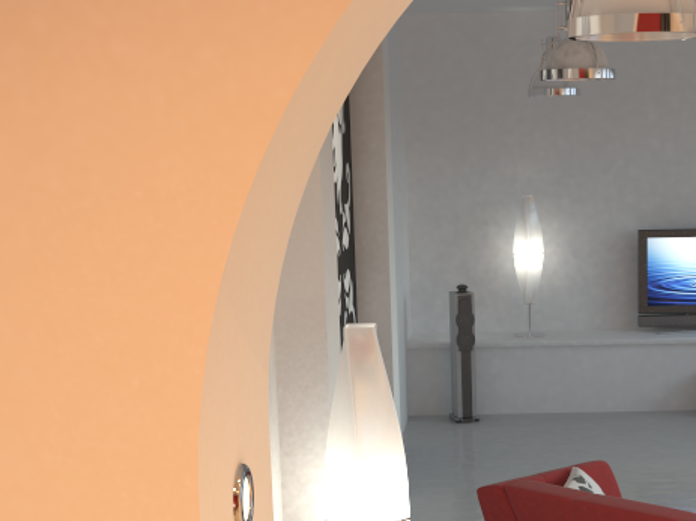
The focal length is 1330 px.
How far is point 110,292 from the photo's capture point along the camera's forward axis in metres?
1.67

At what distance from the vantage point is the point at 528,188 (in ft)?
39.4

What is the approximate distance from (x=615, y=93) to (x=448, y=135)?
154cm

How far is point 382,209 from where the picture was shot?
25.7 feet

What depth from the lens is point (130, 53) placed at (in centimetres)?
164

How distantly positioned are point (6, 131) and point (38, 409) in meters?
0.34

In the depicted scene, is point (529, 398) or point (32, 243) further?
point (529, 398)

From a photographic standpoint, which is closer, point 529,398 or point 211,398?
point 211,398

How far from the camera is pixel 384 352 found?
7.93 metres

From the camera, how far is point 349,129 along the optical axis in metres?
7.78

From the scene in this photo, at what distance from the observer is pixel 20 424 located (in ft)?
5.56

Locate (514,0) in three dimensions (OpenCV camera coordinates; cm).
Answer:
(135, -209, 1081)

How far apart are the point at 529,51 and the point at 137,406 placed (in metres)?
10.6

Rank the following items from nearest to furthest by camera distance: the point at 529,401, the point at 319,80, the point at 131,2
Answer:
the point at 131,2
the point at 319,80
the point at 529,401

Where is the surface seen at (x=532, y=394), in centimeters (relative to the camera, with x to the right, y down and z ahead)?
(162, 117, 1157)

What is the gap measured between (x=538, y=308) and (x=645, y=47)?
252cm

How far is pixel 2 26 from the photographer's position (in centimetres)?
165

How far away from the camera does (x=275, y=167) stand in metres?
1.76

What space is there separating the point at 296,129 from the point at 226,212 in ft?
0.67

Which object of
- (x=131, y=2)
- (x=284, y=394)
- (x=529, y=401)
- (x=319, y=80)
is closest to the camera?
(x=131, y=2)

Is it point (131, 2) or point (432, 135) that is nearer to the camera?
point (131, 2)

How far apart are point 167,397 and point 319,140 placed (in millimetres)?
552

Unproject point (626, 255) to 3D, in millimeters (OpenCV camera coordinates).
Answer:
(2521, -47, 11948)
